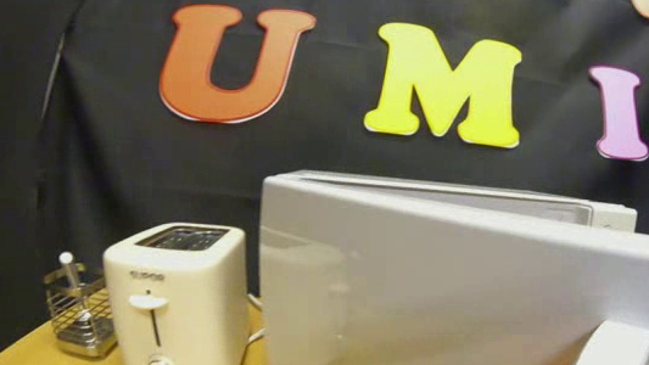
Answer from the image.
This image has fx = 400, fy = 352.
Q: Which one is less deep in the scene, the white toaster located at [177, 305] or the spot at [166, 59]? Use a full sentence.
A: In this photo, of the white toaster located at [177, 305] and the spot at [166, 59], the one closer to the camera is the white toaster located at [177, 305].
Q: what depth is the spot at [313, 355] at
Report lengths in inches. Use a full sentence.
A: The range from the camera to the spot at [313, 355] is 10.0 inches.
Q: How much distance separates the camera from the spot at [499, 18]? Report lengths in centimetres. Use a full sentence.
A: From where the picture was taken, the spot at [499, 18] is about 78.7 centimetres away.
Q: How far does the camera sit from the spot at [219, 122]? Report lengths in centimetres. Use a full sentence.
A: The spot at [219, 122] sits 74.0 centimetres from the camera.
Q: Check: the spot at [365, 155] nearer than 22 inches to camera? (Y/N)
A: N
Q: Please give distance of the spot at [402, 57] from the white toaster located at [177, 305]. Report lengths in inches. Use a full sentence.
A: As the crow flies, the spot at [402, 57] to the white toaster located at [177, 305] is 26.8 inches.
